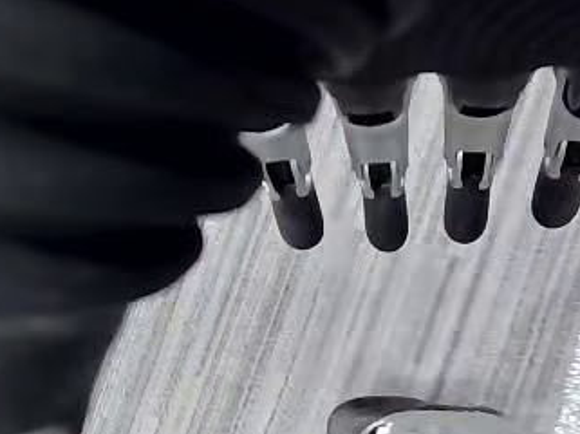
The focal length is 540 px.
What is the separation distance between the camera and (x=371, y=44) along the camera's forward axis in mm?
68

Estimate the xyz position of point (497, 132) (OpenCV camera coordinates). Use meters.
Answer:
(0.054, -0.022, 0.141)

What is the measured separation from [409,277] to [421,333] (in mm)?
69

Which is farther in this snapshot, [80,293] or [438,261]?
[438,261]

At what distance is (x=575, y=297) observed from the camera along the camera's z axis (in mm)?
531

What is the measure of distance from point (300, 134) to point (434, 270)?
1.631 ft

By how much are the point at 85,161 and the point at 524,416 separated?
1.869ft

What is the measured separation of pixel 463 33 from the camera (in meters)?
0.079

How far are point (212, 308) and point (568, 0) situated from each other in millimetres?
719

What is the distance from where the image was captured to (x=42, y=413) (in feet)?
0.219

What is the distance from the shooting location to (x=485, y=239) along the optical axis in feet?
1.964

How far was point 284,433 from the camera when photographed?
0.646 meters

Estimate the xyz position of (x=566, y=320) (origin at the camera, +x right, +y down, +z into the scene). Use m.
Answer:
(0.288, 0.104, 0.528)

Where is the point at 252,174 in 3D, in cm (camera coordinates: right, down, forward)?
(-0.4, -0.5, 7.1)

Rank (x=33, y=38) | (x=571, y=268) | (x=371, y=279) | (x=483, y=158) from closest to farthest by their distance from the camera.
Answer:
(x=33, y=38)
(x=483, y=158)
(x=571, y=268)
(x=371, y=279)

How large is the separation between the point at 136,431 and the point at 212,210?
2.575ft

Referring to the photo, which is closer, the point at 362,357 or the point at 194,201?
the point at 194,201

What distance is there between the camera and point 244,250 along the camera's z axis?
2.495 feet

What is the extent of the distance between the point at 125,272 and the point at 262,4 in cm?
3.2

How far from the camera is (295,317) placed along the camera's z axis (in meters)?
0.688

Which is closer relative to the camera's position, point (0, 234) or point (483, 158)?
point (0, 234)

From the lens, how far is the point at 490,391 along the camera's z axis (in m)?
0.543

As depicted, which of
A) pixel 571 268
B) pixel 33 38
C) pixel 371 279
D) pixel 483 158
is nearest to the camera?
pixel 33 38
